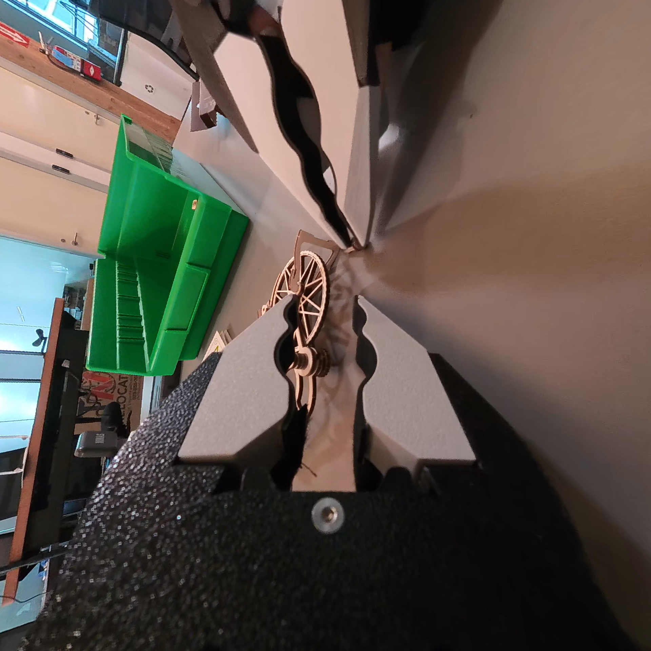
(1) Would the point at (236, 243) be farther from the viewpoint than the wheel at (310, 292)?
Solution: yes
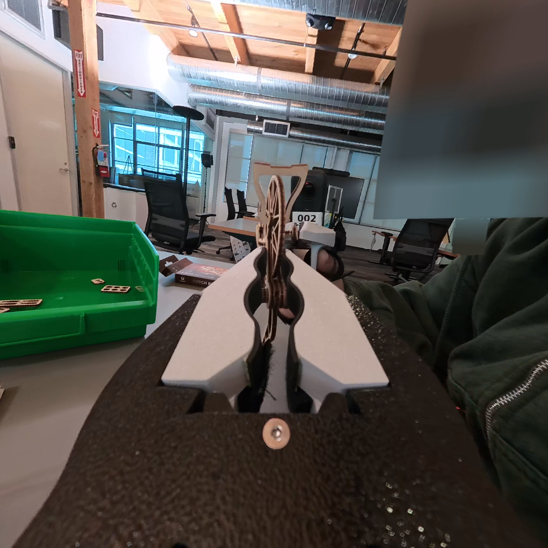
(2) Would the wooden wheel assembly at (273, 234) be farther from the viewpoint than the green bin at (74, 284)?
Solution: no
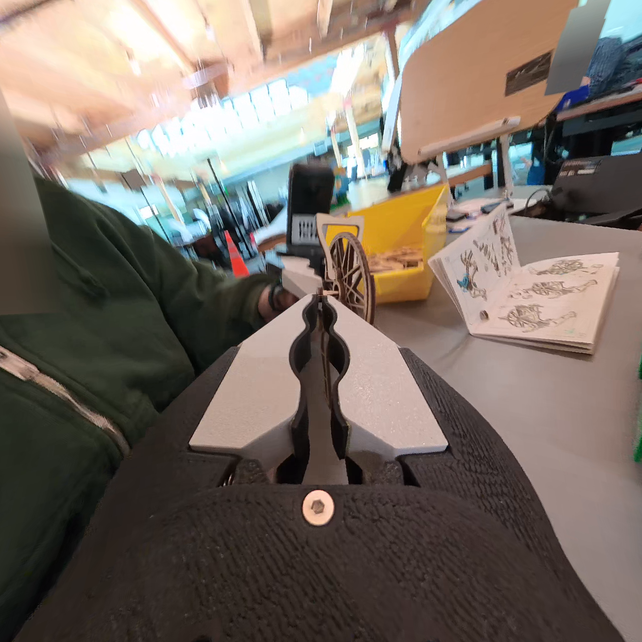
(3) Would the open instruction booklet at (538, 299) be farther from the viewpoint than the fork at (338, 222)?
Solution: yes
